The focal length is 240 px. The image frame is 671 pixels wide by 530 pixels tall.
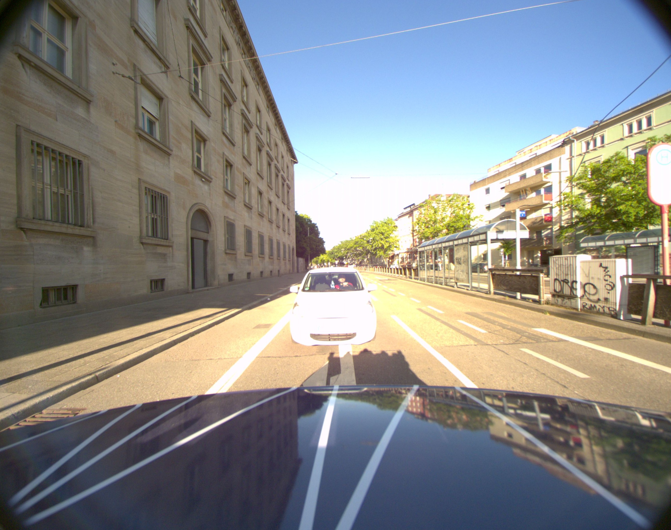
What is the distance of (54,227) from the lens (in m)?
6.13

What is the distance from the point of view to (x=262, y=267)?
23179 mm

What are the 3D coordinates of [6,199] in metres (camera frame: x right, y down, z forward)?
(-7.47, -1.53, 5.33)

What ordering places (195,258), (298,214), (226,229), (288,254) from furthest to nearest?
(298,214), (288,254), (226,229), (195,258)

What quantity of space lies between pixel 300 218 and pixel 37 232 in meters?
50.2

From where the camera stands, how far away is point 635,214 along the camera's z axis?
1813 centimetres

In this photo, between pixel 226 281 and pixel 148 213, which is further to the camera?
pixel 226 281

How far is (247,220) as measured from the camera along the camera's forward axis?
63.5 feet

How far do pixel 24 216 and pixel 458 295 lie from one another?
47.0ft

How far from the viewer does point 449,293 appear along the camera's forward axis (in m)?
11.8

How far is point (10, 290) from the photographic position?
17.6 feet

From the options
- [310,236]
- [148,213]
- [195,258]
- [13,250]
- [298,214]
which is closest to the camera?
[13,250]

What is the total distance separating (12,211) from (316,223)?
57187 mm

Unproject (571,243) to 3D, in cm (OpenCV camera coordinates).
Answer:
(2813, -293, 2828)

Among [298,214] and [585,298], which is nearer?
[585,298]

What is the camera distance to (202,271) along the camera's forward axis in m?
13.3

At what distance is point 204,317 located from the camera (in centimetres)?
745

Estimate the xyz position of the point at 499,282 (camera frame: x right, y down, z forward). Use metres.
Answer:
(6.23, 0.58, 9.03)

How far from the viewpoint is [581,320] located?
579 cm

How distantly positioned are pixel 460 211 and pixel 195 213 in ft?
132

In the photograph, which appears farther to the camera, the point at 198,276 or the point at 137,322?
the point at 198,276

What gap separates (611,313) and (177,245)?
48.8 ft

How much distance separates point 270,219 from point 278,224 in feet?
11.5
